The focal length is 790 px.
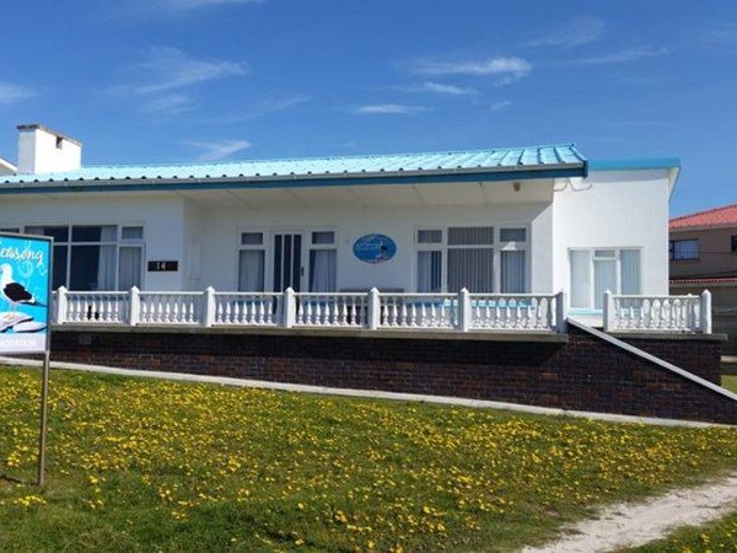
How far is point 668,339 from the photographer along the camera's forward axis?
14.2m

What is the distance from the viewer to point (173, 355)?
15560 millimetres

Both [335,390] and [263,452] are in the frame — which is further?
[335,390]

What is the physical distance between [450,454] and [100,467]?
4.03 m

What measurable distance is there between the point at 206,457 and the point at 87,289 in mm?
11745

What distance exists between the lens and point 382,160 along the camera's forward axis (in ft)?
66.0

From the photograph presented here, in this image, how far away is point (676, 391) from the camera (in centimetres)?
1354

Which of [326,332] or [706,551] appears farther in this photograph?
[326,332]

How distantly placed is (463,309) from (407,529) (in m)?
8.04

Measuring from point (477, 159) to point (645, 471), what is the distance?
34.4 ft

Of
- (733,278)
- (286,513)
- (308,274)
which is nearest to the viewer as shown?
(286,513)

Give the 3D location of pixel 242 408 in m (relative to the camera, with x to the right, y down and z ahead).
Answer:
(-1.80, 1.88, 11.17)

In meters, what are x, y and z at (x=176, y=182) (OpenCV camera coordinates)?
(-4.25, -2.08, 17.25)

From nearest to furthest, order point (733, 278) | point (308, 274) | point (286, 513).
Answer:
point (286, 513) → point (308, 274) → point (733, 278)

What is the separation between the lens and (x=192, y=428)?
9.60 metres

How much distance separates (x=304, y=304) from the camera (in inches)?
651

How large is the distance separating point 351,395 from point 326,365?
1.27 metres

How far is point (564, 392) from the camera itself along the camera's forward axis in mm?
13986

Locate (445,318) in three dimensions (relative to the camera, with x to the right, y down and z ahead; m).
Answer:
(1.42, 0.79, 14.75)

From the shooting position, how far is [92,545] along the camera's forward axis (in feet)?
18.8

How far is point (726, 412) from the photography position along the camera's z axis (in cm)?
1348

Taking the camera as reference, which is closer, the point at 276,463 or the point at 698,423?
the point at 276,463

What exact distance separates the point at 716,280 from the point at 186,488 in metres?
38.2
